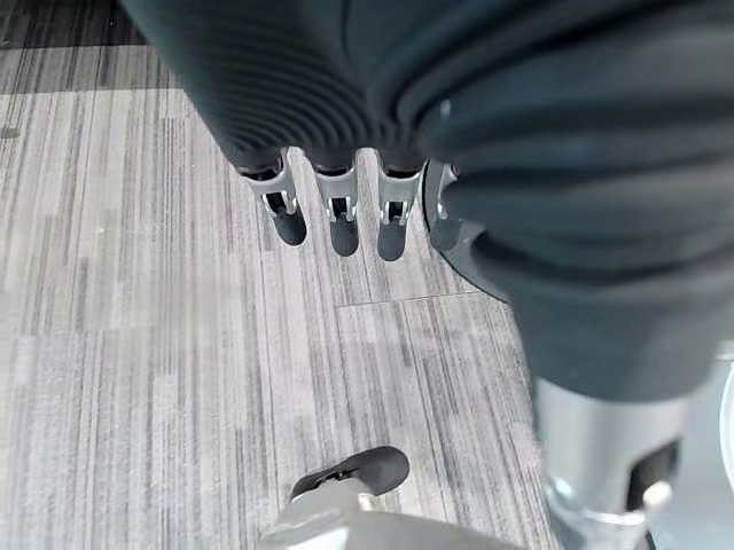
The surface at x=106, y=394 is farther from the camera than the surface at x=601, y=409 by 45.6 centimeters.
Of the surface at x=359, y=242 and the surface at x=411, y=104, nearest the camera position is the surface at x=411, y=104.
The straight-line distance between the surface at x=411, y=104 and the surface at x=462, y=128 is 1.1 centimeters.
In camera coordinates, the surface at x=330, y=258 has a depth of 67.0 centimeters.
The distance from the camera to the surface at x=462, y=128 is 6.6 centimeters.
